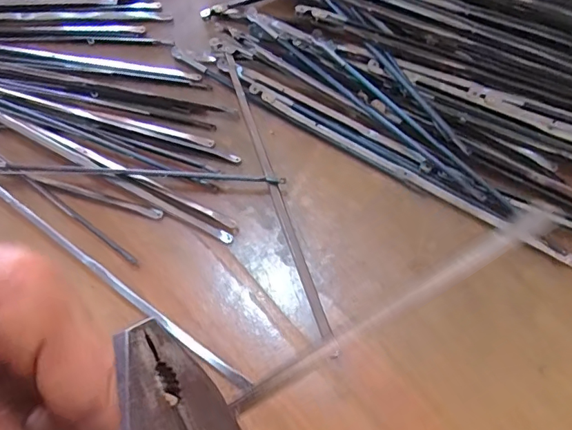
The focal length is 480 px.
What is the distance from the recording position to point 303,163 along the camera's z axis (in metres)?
0.260

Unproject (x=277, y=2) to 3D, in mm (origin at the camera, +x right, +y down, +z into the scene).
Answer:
(-6, -139, 316)

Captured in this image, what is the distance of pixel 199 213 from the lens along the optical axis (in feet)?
0.806

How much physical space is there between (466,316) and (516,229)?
0.053m

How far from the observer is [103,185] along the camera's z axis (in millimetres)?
253

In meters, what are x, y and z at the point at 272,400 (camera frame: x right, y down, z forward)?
(-0.006, 0.080, 0.208)

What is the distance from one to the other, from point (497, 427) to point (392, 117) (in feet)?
0.511

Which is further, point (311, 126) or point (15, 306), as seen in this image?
point (311, 126)

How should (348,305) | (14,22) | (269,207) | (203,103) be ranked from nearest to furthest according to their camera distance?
1. (348,305)
2. (269,207)
3. (203,103)
4. (14,22)

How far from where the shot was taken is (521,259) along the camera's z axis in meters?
0.233

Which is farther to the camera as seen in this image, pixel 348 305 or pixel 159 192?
pixel 159 192

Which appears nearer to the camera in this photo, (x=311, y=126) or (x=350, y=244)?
(x=350, y=244)

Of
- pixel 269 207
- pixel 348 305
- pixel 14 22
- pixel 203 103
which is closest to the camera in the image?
pixel 348 305

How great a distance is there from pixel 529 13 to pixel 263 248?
0.192 m

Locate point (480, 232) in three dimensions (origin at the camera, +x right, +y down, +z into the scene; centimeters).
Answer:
(9.7, 0.9, 24.2)

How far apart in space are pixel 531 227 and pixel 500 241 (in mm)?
17

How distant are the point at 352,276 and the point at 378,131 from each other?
0.082m

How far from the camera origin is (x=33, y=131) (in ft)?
0.871

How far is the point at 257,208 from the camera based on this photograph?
250 millimetres

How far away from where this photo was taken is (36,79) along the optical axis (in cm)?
28.4

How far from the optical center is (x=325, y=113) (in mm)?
269

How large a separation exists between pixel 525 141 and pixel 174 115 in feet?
0.629

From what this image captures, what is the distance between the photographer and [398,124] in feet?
0.852
